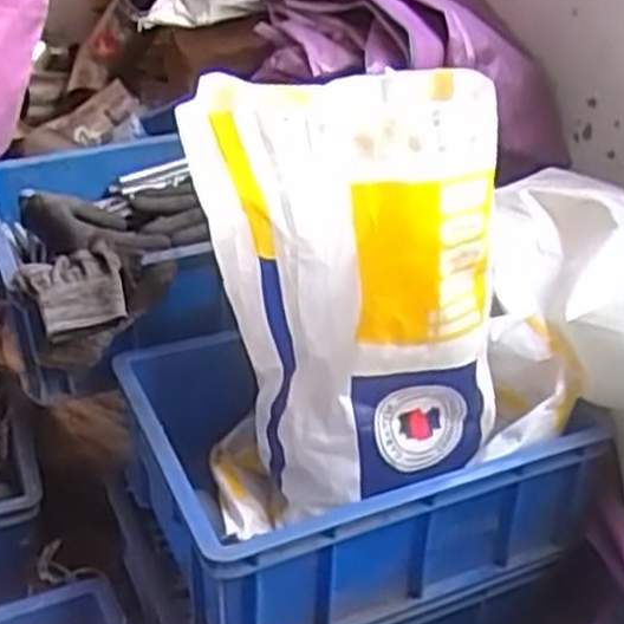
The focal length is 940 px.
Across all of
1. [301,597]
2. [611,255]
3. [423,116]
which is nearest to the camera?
[423,116]

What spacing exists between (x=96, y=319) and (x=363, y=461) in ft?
0.856

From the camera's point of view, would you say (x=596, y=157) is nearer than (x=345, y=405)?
No

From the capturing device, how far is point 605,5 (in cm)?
116.3

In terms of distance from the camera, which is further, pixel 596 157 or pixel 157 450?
pixel 596 157

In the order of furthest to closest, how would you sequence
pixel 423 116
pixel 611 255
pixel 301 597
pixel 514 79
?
1. pixel 514 79
2. pixel 611 255
3. pixel 301 597
4. pixel 423 116

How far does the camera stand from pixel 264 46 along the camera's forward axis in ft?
3.965

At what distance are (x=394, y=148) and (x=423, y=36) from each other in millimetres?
399

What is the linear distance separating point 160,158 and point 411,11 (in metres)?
0.338

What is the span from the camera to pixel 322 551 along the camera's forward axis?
2.475 ft

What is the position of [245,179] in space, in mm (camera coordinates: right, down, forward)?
(-53, -106, 746)

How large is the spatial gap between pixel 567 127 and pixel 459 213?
60.9 centimetres

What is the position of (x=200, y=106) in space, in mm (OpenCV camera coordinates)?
(-88, -163, 745)

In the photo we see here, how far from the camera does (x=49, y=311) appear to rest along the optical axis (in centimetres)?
81.4

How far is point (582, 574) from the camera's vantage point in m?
0.884

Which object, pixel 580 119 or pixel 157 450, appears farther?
pixel 580 119

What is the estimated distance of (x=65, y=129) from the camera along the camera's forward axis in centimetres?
143.4

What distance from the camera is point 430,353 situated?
78.0 cm

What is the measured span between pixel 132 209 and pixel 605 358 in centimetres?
52.6

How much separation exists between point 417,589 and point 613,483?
0.668 ft

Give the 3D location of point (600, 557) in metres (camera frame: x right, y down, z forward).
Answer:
(0.270, 0.229, 0.878)

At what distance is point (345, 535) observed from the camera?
29.74 inches

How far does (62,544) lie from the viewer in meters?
0.997
